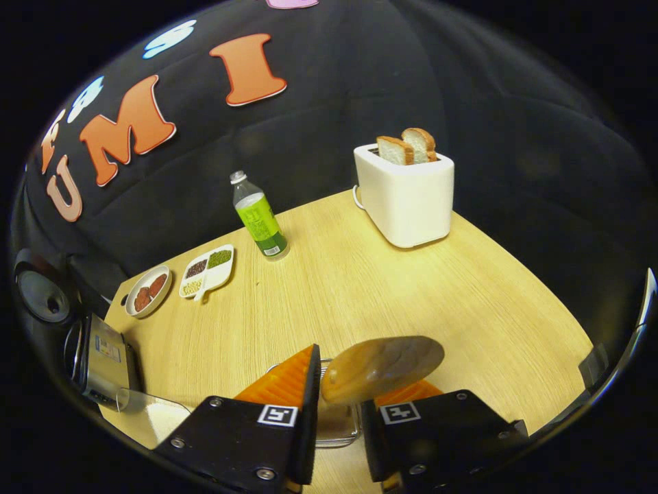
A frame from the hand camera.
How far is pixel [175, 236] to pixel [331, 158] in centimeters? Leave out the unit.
54.7
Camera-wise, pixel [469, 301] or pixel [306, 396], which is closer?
pixel [306, 396]
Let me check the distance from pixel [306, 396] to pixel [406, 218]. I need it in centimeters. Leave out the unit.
29.8
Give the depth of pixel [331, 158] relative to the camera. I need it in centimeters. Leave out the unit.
55.6
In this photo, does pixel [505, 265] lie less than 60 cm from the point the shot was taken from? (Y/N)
Y
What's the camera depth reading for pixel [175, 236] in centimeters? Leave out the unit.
57.7
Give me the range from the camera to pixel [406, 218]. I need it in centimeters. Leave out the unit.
31.8
